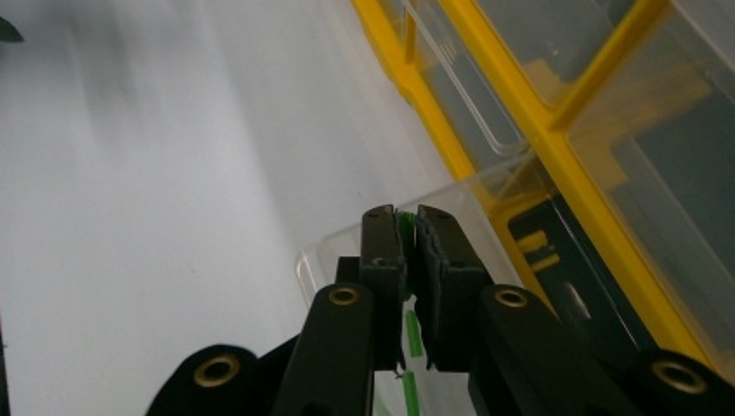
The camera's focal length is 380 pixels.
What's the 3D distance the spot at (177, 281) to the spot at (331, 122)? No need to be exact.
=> around 16 cm
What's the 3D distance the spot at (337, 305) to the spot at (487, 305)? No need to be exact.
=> around 3 cm
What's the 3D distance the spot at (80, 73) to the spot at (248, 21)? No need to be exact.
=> around 15 cm
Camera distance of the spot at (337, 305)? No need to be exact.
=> around 7 cm
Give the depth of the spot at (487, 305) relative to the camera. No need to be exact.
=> around 7 cm
